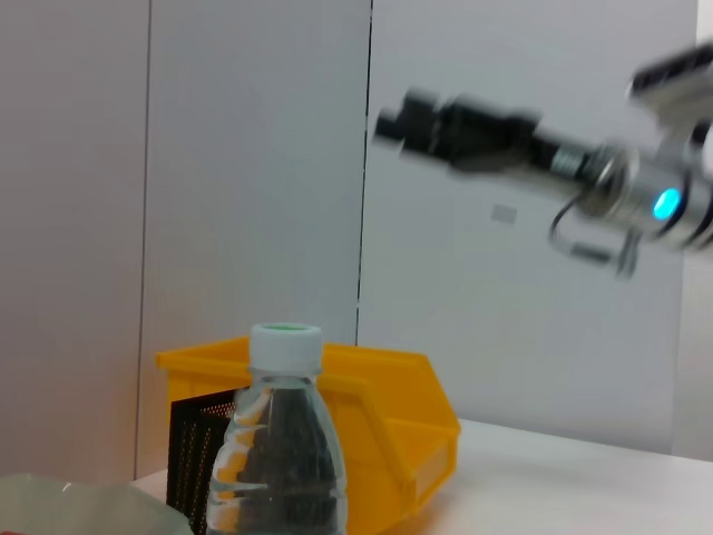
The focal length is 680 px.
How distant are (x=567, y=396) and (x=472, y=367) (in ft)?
0.402

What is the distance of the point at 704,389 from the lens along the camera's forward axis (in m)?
2.439

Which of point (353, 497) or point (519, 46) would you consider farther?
point (519, 46)

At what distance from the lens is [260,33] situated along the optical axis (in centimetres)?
74.3

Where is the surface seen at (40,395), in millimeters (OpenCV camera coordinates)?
(-235, 95, 521)

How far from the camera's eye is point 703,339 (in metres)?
2.432

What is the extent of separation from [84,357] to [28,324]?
6.0 cm

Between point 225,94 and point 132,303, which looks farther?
point 225,94

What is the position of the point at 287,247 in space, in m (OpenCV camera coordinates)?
(-0.073, -0.027, 0.808)

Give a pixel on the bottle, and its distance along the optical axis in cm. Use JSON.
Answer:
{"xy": [285, 446], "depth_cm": 28.3}

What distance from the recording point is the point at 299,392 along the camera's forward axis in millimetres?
292

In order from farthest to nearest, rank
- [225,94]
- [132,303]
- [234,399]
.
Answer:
1. [225,94]
2. [132,303]
3. [234,399]

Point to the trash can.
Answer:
(391, 418)

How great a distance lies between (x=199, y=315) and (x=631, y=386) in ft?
1.685

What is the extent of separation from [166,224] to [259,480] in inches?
15.61

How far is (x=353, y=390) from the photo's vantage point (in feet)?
1.576

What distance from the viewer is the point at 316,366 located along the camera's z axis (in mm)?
296

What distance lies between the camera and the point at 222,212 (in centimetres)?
69.8

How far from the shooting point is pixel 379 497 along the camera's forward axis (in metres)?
0.486

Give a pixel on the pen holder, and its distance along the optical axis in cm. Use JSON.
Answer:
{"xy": [199, 457], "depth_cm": 42.5}
